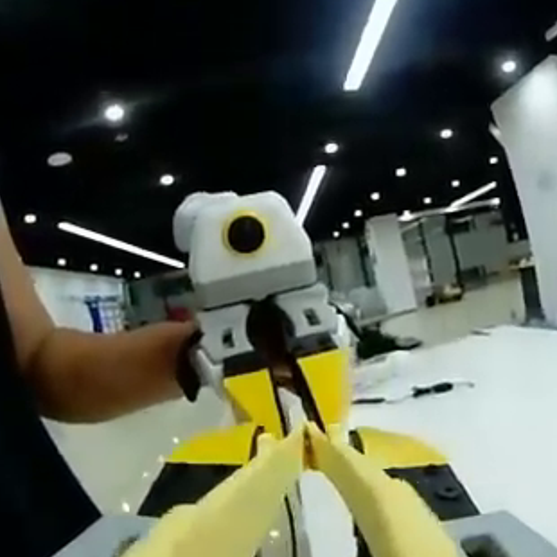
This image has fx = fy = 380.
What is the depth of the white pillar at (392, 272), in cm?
593.4
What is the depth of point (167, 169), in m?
3.888
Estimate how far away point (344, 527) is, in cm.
56.1
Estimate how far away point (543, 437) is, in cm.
65.4
